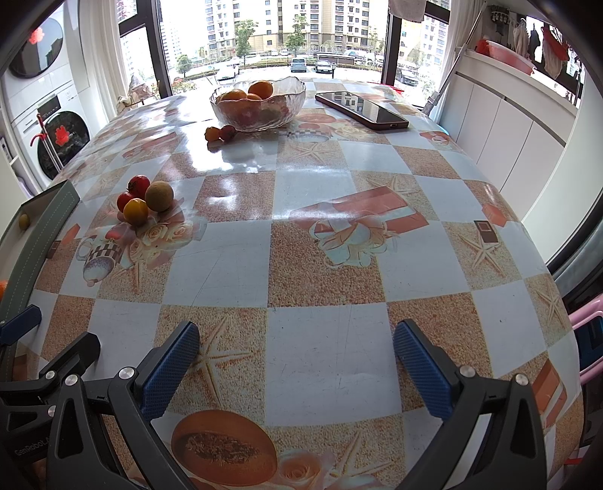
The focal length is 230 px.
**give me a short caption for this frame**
Gripper over a checkered table by a window

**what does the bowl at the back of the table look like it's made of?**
Clear glass or clear plastic

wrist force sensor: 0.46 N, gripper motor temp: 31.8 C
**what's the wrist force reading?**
0.46 N

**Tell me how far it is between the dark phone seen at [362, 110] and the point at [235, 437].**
381 mm.

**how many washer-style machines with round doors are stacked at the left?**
There are two, one on top of the other.

